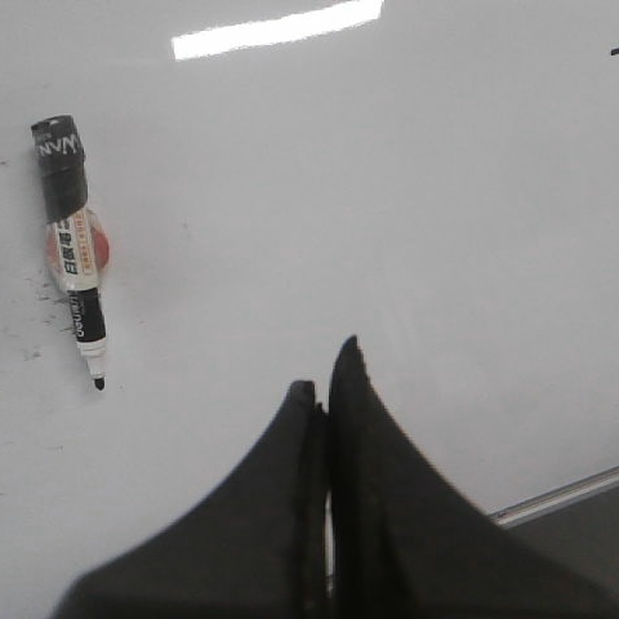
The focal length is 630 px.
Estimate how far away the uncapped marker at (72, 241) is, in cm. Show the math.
True span ≈ 12.9 cm
Endpoints: (55, 116), (90, 374)
Span in pixels = √((90 - 55)² + (374 - 116)²) = 260 px
Distance = focal length · true span / span in pixels = 630 · 12.9 / 260 = 31.3 cm
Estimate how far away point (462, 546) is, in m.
0.067
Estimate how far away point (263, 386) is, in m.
0.380
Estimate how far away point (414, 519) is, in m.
0.072
